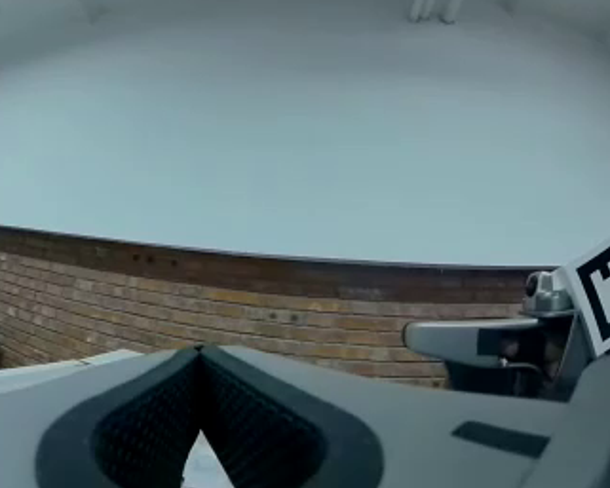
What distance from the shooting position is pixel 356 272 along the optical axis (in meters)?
1.254

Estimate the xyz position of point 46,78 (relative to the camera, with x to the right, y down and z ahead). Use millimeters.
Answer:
(-1591, -1103, 1155)

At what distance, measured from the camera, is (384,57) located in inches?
53.58

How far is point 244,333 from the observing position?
114.3cm

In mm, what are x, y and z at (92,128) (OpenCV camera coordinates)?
(-1055, -606, 1115)

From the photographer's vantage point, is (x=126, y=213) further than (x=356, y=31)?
No

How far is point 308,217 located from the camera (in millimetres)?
1137

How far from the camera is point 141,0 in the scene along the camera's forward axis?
1341 mm

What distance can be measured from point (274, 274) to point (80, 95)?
147.4 centimetres

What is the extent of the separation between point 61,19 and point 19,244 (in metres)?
1.795

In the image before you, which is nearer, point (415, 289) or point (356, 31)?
point (415, 289)

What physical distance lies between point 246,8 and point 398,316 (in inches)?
70.93

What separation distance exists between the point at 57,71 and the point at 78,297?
4.969ft

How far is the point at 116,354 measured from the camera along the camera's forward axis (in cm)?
77.5

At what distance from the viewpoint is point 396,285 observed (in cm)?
126.2

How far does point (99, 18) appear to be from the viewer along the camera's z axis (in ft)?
4.283

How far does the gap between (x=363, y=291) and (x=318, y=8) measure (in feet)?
5.047

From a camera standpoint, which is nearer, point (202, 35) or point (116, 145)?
point (116, 145)

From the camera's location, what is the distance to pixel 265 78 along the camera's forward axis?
1.264m

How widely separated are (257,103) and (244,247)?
67.7 centimetres

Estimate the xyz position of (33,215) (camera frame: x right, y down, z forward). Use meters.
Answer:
(-1.307, -0.116, 0.979)
